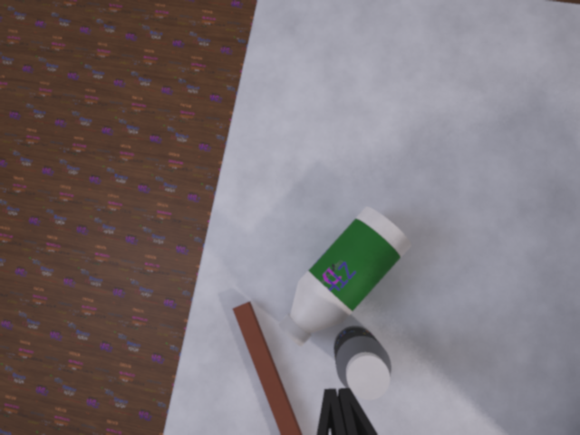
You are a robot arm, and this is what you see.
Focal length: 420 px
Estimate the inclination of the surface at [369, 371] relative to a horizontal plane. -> Roughly 0 deg.
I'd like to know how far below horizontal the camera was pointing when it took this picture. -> Roughly 81 deg.
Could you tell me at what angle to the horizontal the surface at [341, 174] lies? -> Roughly 0 deg.
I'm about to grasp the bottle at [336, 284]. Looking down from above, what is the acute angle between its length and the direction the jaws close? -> Roughly 46 deg.
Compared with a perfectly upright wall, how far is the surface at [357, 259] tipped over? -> Roughly 87 deg.
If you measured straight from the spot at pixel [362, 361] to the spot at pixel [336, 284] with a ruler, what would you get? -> Roughly 82 mm.
